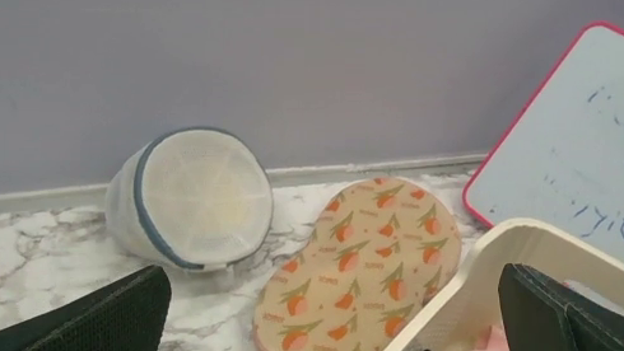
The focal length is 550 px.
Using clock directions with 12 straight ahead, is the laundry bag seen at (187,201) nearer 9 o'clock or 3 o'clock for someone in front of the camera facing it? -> 3 o'clock
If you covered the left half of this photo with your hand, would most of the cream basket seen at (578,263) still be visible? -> yes
